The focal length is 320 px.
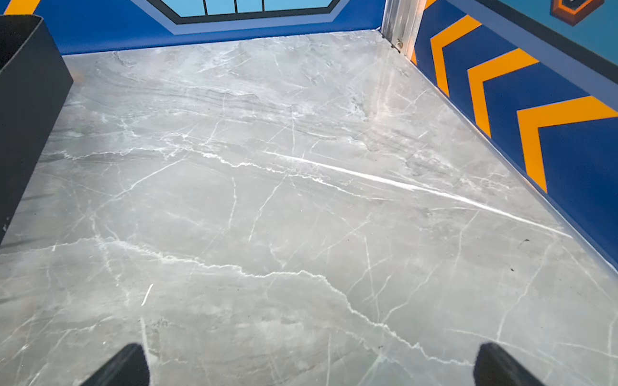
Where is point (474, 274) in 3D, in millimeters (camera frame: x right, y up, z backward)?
(104, -48, -203)

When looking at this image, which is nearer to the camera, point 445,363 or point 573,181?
point 445,363

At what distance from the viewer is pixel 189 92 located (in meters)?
0.315

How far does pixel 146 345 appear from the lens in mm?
171

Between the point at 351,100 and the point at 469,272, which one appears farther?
the point at 351,100

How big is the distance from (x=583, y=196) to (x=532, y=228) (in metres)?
0.099

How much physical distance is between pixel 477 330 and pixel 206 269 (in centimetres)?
15.9

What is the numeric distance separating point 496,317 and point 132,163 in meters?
0.266

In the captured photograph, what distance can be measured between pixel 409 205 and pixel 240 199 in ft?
0.404

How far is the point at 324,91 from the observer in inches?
12.88

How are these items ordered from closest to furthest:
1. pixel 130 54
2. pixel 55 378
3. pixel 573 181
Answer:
pixel 55 378, pixel 573 181, pixel 130 54

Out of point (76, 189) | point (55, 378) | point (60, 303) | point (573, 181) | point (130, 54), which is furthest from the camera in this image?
point (130, 54)

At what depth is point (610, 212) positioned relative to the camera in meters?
0.259

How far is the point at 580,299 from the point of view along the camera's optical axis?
195 mm

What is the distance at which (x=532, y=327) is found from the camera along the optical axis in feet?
0.602

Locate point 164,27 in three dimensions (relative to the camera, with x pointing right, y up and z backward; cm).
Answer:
(-18.0, 19.4, -39.7)

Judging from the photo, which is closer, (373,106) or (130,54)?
(373,106)

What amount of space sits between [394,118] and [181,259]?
0.707 feet

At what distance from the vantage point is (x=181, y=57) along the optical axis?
358 millimetres

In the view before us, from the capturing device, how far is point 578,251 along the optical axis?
0.216 meters

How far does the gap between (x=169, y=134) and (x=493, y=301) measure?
0.866 feet

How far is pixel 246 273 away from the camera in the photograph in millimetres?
198

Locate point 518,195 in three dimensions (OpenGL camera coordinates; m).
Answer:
(0.162, -0.001, -0.246)
